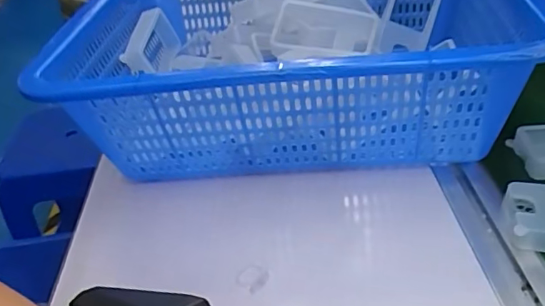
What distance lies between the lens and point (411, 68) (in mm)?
323

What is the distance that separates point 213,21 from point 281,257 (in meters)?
0.307

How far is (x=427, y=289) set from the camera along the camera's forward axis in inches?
16.65

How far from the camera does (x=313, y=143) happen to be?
39.9cm

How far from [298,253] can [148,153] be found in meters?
0.165

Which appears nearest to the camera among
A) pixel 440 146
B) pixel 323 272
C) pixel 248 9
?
pixel 440 146

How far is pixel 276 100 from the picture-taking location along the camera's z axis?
36.4 cm

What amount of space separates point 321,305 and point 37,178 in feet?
2.595

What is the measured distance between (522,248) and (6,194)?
1.027 m

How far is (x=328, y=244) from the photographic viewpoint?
17.87 inches

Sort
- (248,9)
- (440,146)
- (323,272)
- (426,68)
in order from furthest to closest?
1. (248,9)
2. (323,272)
3. (440,146)
4. (426,68)

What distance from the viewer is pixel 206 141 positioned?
0.404 metres

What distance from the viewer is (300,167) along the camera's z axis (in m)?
0.427

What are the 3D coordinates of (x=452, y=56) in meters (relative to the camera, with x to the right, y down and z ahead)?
(0.114, -0.060, 0.316)

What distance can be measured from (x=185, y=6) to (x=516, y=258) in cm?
46.4

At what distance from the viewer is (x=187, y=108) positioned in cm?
37.6

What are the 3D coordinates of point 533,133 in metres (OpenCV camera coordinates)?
(0.231, -0.017, 0.435)

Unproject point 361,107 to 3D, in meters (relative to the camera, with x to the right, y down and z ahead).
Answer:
(0.066, -0.033, 0.369)

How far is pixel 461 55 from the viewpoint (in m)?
0.315

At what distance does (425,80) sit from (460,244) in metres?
0.148

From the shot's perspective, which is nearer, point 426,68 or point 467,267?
point 426,68

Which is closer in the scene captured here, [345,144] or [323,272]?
[345,144]
